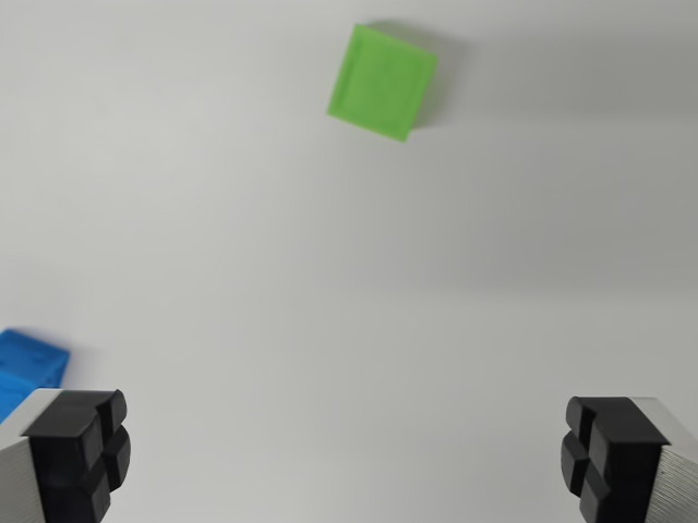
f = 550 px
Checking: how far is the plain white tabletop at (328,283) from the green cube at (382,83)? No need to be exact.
162 millimeters.
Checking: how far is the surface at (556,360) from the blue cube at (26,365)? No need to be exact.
416 millimeters.
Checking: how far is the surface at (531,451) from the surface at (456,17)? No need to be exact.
358 millimeters.
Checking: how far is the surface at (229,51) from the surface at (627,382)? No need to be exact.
405 millimeters.
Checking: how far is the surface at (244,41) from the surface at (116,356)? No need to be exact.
268 millimeters.
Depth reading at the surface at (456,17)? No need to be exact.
374 millimeters.
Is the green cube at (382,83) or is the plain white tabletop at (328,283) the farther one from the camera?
The plain white tabletop.
